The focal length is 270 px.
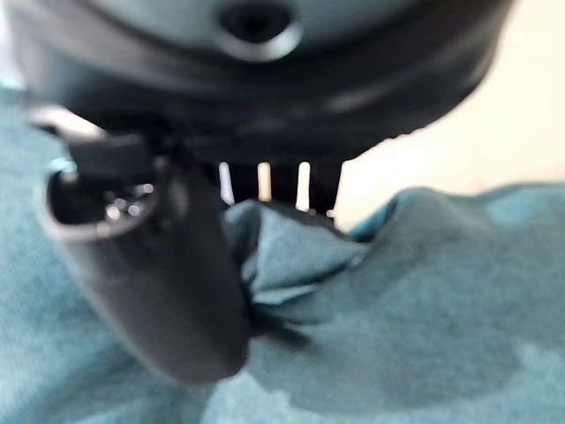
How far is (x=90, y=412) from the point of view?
9.6cm

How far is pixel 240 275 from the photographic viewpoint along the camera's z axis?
3.43 inches

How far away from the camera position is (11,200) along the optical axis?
0.279ft

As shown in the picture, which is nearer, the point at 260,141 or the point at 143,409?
the point at 260,141

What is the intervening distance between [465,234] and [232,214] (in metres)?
0.082

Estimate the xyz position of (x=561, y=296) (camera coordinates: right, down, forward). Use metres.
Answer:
(0.094, 0.025, 0.088)

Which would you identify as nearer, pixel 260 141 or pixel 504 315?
pixel 260 141

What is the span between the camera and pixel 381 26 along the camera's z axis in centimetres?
4.5

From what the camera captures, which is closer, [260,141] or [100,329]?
[260,141]

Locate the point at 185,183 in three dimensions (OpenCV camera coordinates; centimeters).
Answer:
(-2.3, -0.9, 6.2)

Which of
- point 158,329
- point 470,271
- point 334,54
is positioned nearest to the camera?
point 334,54

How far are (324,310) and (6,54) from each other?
0.154 m

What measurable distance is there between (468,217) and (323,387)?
0.259 feet

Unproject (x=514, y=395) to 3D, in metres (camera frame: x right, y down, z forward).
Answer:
(0.072, 0.054, 0.082)

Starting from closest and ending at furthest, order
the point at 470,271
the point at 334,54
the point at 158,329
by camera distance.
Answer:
the point at 334,54
the point at 158,329
the point at 470,271

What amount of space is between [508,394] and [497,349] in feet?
0.043

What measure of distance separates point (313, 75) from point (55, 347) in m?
0.113

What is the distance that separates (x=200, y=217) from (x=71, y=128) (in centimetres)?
3.1

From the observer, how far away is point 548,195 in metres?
0.107

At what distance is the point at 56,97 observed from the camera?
51 mm

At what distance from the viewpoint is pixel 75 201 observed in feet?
0.205

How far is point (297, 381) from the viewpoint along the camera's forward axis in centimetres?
9.1

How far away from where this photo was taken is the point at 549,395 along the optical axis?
0.080 m
